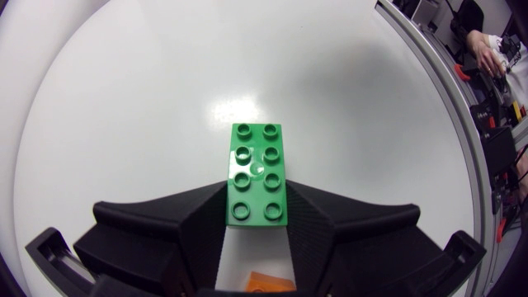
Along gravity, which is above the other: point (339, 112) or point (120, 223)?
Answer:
point (120, 223)
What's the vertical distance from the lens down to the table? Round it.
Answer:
14 centimetres
